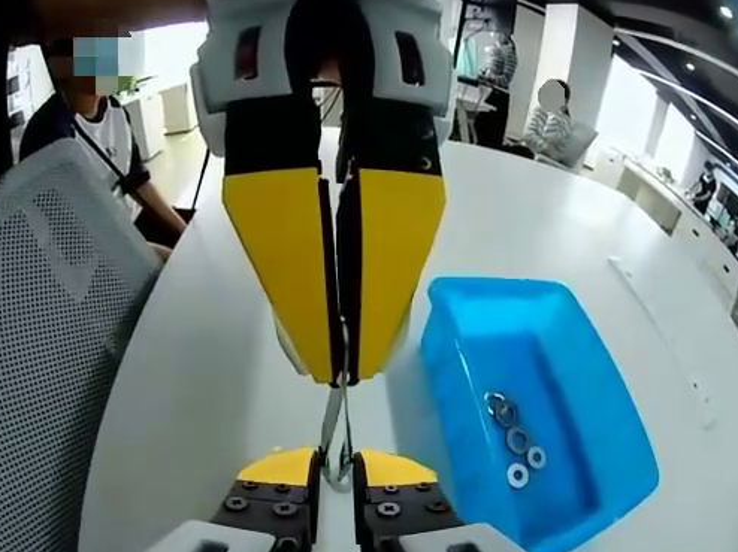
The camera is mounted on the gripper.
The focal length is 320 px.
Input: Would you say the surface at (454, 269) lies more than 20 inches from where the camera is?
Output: no
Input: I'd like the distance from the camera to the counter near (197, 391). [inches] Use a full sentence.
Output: Along the camera's viewing axis, the counter near (197, 391) is 6.5 inches out.
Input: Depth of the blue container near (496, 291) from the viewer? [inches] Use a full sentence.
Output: The depth of the blue container near (496, 291) is 8.1 inches.
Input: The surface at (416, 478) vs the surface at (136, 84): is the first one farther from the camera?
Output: no
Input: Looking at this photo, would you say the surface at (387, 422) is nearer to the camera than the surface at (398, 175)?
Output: no
